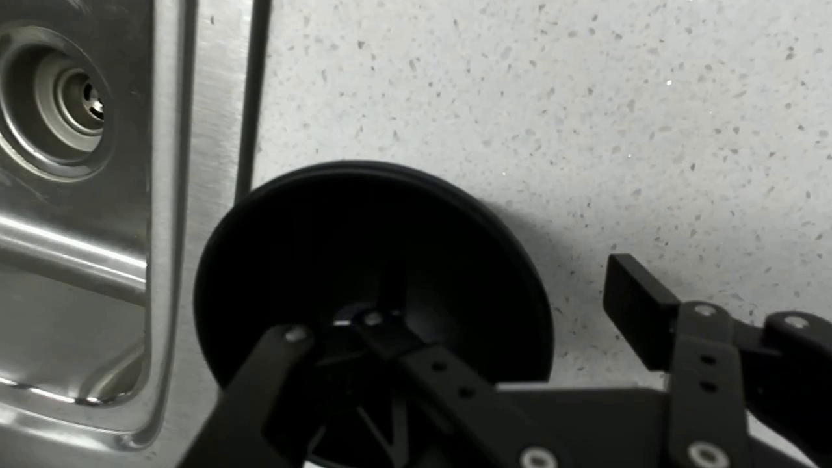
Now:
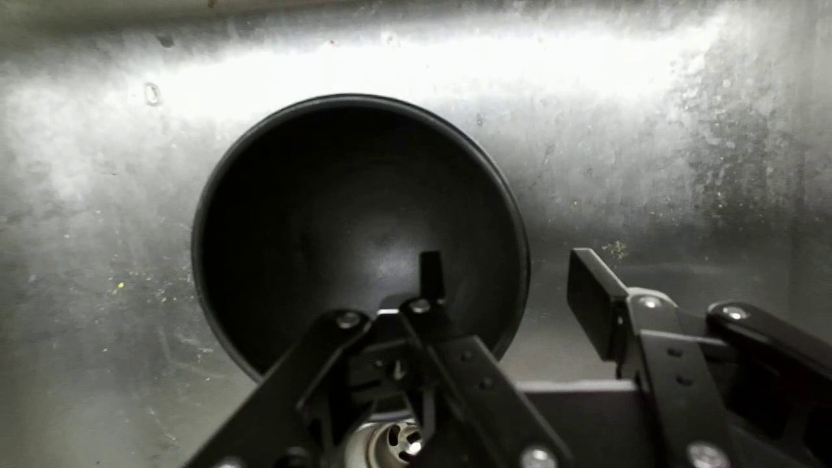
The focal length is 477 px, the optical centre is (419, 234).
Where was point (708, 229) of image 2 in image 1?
out of view
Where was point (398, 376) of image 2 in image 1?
on the gripper
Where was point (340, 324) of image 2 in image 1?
on the gripper
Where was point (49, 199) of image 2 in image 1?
out of view
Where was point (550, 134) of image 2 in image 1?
out of view
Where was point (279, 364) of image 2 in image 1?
on the gripper
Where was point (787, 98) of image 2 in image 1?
out of view
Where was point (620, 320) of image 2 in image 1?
on the gripper
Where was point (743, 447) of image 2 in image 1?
on the gripper
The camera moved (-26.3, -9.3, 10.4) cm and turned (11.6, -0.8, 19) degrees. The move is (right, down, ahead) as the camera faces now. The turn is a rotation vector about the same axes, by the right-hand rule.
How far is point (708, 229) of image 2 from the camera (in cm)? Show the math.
In image 1: out of view, so can't triangulate
Depth by eye ≈ 20.0 cm
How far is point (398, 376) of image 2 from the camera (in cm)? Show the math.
In image 1: it moves with the camera, so can't triangulate
Depth by eye ≈ 12.0 cm
